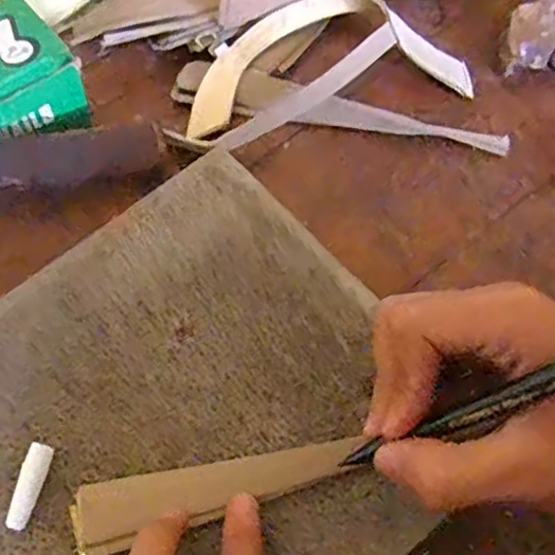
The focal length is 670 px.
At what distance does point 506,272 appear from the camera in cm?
37.7

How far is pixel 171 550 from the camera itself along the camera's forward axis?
0.819 ft

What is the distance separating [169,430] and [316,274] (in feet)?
0.357

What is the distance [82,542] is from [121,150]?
0.208 metres

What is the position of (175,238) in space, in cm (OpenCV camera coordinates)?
(-5.5, -2.0, 35.5)

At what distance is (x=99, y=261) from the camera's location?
345mm

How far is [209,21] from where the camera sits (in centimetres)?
42.1

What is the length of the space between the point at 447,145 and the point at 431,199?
1.46 inches

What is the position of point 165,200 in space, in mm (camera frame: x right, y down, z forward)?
(-62, -41, 365)

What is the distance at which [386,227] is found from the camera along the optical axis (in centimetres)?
38.9

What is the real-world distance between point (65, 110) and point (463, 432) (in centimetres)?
28.1

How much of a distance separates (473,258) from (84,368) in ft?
0.717

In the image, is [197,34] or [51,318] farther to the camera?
[197,34]

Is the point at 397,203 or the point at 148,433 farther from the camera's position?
the point at 397,203

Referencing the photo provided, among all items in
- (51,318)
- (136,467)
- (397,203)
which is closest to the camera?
(136,467)

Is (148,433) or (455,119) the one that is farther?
(455,119)

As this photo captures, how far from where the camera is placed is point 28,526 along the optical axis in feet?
0.904

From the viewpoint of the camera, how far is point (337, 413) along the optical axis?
1.023 feet

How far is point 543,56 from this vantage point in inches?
17.14

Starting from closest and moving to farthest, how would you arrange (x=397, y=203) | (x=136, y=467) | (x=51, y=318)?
(x=136, y=467) → (x=51, y=318) → (x=397, y=203)

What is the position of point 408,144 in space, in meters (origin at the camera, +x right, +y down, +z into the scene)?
(0.076, -0.077, 0.406)

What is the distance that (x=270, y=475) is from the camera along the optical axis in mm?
291
